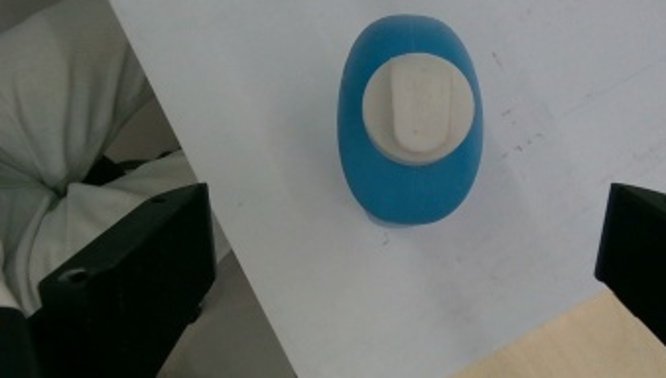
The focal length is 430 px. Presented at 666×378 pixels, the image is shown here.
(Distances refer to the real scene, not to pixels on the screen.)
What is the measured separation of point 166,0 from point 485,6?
245mm

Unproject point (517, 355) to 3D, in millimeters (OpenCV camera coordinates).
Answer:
(137, 124, 310)

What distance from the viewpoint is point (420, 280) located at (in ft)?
0.998

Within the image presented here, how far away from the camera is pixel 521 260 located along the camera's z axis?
11.72 inches

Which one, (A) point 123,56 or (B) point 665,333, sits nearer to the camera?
(B) point 665,333

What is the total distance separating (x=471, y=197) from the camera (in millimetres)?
304

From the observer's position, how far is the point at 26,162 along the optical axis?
50.1 centimetres

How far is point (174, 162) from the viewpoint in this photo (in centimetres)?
49.4

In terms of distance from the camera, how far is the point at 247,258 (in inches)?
12.51

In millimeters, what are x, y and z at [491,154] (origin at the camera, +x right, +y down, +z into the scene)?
(116, -25, 304)

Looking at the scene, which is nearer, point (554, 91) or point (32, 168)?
point (554, 91)

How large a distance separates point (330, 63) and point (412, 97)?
0.218 metres

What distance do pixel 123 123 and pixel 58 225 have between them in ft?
0.500

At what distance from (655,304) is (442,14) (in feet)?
0.925

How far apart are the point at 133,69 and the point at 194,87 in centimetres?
23.5

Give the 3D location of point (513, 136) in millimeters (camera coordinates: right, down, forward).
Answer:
(132, -38, 304)

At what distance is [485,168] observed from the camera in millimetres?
304

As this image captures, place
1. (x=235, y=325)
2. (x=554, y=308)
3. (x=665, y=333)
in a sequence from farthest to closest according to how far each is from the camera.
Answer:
(x=235, y=325)
(x=554, y=308)
(x=665, y=333)

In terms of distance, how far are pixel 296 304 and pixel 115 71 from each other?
366 mm

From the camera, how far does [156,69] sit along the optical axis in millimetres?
334

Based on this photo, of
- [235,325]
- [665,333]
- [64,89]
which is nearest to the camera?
[665,333]

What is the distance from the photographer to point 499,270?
0.981ft

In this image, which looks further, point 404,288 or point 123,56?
point 123,56
